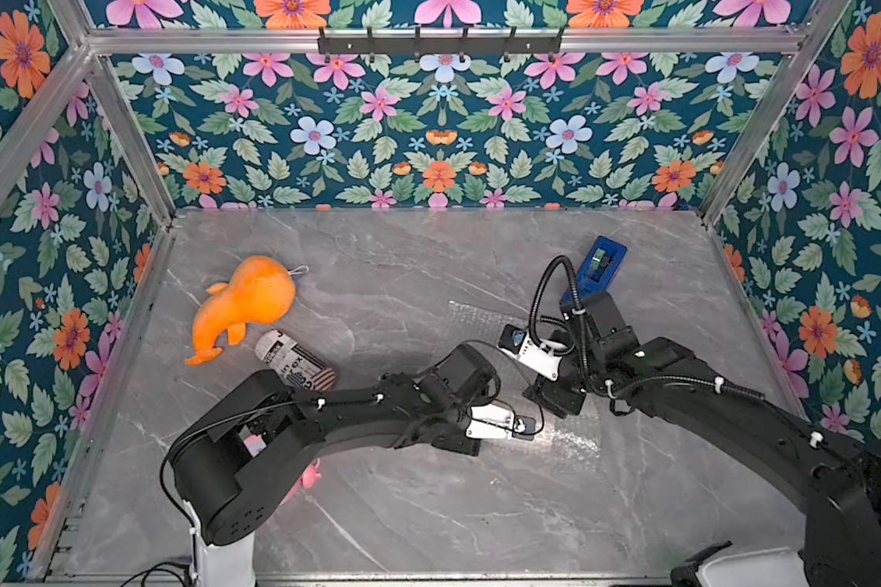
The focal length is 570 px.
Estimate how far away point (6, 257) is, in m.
0.805
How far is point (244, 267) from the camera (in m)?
1.029
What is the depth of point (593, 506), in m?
0.850
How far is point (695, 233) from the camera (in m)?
1.198
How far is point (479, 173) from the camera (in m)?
1.193
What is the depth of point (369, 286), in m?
1.109
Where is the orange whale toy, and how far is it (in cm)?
(262, 291), 100.5 cm
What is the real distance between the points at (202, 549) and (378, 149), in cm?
79.7
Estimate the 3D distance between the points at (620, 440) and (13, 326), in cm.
93.2
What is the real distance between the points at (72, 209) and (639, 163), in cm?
106.8
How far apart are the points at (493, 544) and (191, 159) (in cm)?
90.6
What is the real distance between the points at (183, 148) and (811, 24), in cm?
113.3
